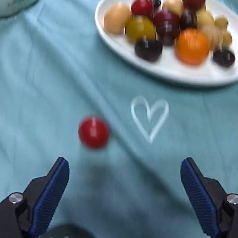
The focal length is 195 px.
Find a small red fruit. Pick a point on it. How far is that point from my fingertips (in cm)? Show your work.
Where the fingertips would meet: at (123, 159), depth ≈ 13.1 cm
Small red fruit: at (93, 132), depth ≈ 17.8 cm
Forward = object depth - fingertip depth = 17.8 - 13.1 = 4.7 cm
Right of the fingertips ≈ -2.8 cm
Down from the fingertips ≈ -1.3 cm
Distance = √(forward² + right² + down²) = √(4.7² + (-2.8)² + (-1.3)²) = 5.6 cm
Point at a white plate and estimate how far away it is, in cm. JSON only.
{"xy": [187, 77], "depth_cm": 20.0}
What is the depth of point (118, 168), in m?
0.185
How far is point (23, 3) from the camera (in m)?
0.302
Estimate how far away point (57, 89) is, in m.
0.226
